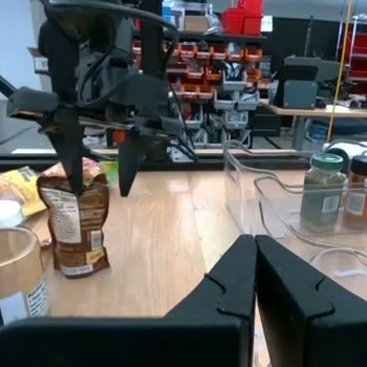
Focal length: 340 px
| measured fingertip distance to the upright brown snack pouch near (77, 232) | 11.6 inches |
